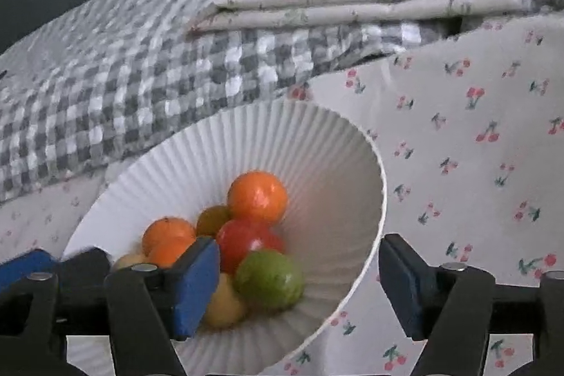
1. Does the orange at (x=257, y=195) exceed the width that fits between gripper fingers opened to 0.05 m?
no
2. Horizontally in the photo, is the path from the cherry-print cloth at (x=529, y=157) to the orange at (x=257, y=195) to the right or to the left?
left
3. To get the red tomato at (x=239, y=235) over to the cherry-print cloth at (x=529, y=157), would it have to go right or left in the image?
right
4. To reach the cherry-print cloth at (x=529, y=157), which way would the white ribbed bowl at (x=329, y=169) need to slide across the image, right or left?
right
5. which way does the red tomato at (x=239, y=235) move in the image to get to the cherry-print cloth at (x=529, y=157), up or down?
up
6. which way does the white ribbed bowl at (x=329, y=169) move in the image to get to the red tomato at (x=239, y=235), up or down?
down
